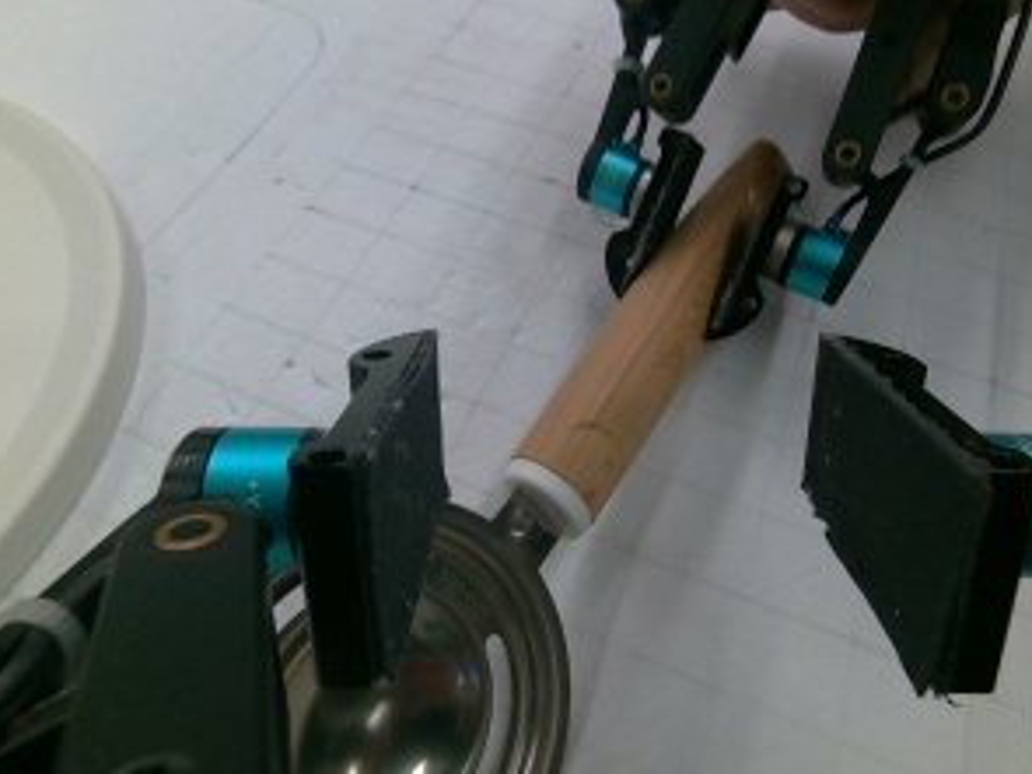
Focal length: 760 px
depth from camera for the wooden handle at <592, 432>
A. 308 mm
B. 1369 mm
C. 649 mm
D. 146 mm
D. 146 mm
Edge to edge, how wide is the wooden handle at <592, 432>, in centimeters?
2.1 cm
